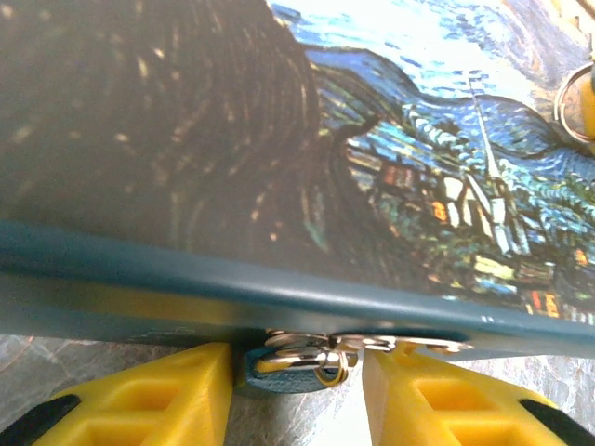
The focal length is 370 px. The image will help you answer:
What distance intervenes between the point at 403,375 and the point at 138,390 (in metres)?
0.052

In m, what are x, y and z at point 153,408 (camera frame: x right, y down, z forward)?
(-0.027, 0.036, 0.072)

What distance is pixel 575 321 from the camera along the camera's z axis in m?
0.066

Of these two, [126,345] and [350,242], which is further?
[126,345]

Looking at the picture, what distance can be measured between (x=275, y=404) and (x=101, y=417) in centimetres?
5.6

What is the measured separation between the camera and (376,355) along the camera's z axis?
0.271ft

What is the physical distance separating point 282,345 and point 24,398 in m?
0.057

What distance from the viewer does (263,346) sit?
0.276ft

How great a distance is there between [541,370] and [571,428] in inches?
5.34

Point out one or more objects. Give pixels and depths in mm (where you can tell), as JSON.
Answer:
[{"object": "padlock", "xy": [297, 371], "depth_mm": 80}, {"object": "painted tin", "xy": [307, 158]}]

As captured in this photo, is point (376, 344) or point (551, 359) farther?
point (551, 359)

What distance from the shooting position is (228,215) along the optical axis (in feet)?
0.150

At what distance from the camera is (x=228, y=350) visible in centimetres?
8.6

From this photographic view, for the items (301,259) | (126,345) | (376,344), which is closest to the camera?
(301,259)

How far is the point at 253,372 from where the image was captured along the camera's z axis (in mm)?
83

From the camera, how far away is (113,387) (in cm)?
6.7

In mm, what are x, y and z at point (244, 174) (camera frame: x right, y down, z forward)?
(-6, -7, 49)

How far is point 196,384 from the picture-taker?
68mm
